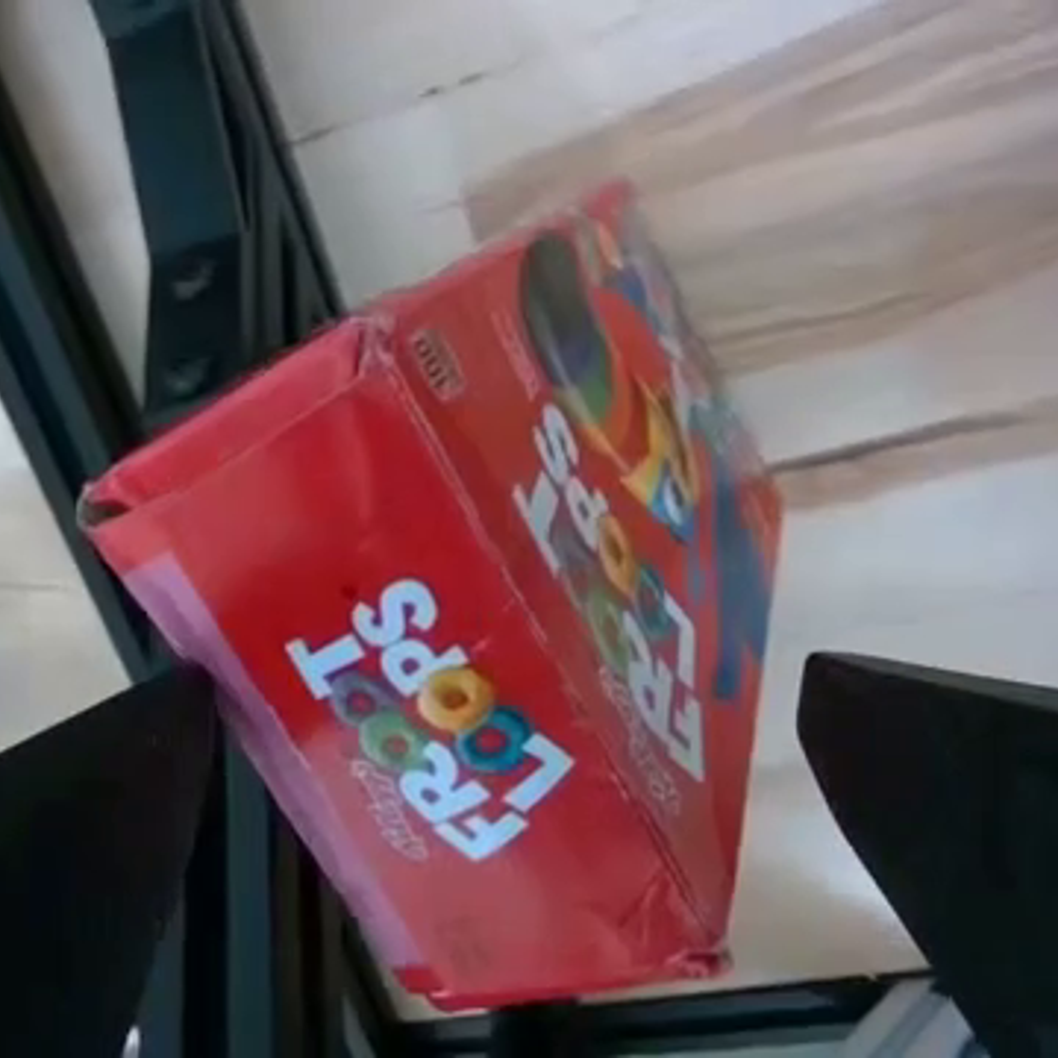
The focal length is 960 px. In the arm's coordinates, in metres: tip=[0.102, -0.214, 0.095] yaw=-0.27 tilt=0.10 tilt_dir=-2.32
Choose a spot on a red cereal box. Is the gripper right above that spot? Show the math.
Red cereal box: at (442, 539)
Where the gripper would land: (501, 704)
Error right in the image ~ -0.007 m
Error up in the image ~ 0.024 m
Image right, in the arm's axes = (cos(yaw), sin(yaw)) = (cos(-0.27), sin(-0.27)) = (0.964, -0.267)
Image up, in the arm's axes = (-sin(yaw), cos(yaw)) = (0.267, 0.964)
Move = error right * image right + error up * image up = -0.007 * (0.964, -0.267) + 0.024 * (0.267, 0.964) = (0.000, 0.025) m
Goal = tip + move = (0.102, -0.214) + (0.000, 0.025) = (0.102, -0.189) m
Distance to move = sqrt(0.000**2 + 0.025**2) = 0.025 m
Lined up (within 0.02 m)? 0.025 >= 0.02, so no
